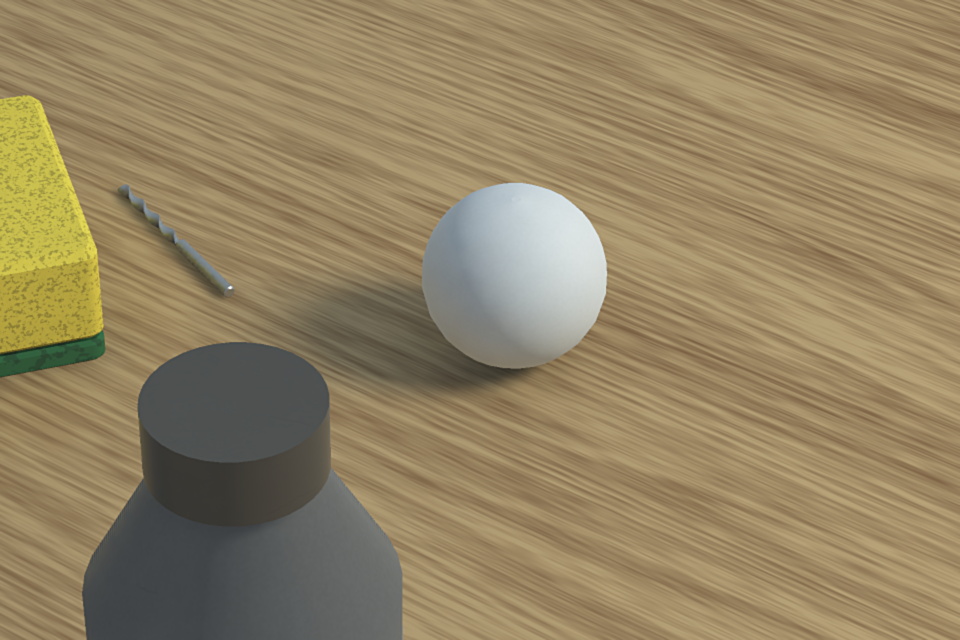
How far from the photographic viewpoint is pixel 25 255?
621 mm

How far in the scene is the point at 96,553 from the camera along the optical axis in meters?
0.453

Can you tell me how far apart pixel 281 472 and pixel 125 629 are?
0.130 feet

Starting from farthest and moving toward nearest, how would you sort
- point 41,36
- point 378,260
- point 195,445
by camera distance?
1. point 41,36
2. point 378,260
3. point 195,445

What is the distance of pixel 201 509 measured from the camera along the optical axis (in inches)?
16.72

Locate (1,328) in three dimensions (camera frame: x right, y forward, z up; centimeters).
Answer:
(-10.9, 62.7, -0.2)

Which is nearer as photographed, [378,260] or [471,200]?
[471,200]

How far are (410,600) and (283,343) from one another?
0.306 ft

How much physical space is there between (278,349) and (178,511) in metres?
0.032

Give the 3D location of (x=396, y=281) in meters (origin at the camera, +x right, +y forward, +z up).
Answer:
(-0.020, 0.668, 0.009)

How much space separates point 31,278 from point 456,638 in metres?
0.133

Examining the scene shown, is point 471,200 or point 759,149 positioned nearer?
point 471,200

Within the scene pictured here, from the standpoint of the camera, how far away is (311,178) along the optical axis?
0.703 metres

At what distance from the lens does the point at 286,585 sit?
16.98 inches

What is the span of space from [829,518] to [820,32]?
0.205 m

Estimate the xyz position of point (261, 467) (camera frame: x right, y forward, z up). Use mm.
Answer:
(-33, 420, -23)

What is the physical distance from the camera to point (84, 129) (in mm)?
719

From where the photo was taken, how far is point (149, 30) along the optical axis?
0.759 meters

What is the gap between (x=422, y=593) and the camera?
0.580 metres

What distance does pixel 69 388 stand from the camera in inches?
24.93

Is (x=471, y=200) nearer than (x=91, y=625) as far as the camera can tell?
No

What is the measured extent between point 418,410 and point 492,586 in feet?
0.200

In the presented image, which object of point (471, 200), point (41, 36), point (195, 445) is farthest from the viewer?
point (41, 36)
